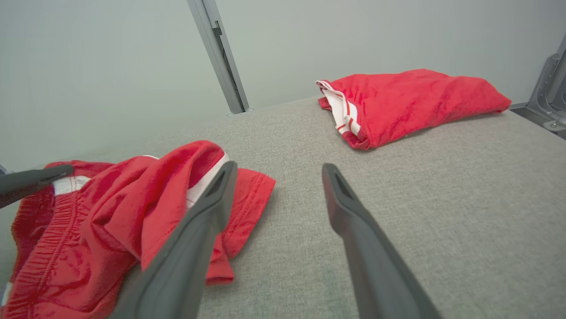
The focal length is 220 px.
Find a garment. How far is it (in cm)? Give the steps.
Position in the image: (384, 105)
Opposite edges: (333, 116), (494, 89)
Size in the image = sqrt((494 - 333)^2 + (116 - 89)^2) = 163 px
Physical size ≈ 20.3 cm
Distance from the camera = focal length * physical size / size in the image = 220 * 20.3 / 163 = 27.4 cm
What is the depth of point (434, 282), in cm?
13.7
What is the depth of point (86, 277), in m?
0.15
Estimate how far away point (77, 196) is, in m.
0.19
